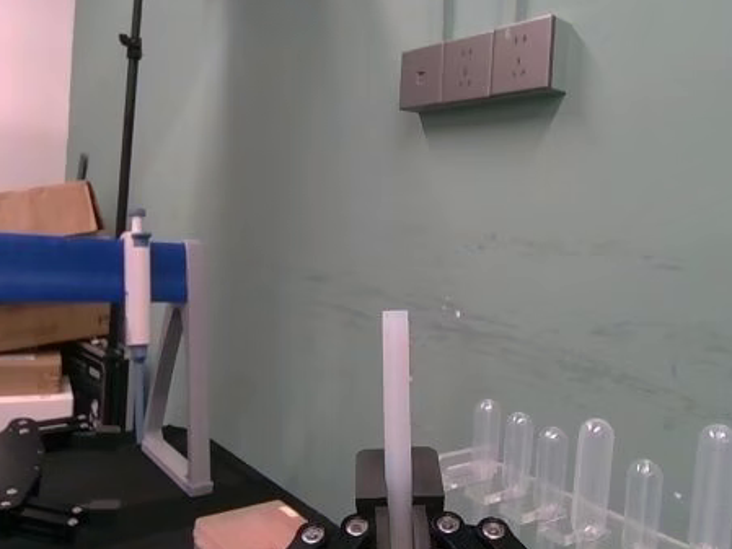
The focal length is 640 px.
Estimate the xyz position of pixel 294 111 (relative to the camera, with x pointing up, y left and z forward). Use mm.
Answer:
(316, 139, 1228)

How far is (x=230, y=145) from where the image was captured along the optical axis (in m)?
1.433

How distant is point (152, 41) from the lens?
5.938 feet

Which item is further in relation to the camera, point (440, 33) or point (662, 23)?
point (440, 33)

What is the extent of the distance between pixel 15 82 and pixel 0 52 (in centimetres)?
11.5

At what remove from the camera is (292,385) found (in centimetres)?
122.4

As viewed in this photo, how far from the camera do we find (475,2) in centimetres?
87.7

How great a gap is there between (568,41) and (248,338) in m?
0.873

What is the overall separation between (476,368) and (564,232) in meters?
0.225

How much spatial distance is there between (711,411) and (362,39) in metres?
0.765

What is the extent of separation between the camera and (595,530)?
0.287m

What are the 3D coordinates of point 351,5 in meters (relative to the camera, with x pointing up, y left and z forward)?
(0.469, 0.026, 1.092)

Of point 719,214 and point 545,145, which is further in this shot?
point 545,145

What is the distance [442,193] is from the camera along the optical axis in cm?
92.7

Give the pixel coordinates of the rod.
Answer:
(395, 427)

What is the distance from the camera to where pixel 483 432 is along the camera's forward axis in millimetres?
344

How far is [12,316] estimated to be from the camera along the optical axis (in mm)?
1757

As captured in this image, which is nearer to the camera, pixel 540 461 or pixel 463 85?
pixel 540 461
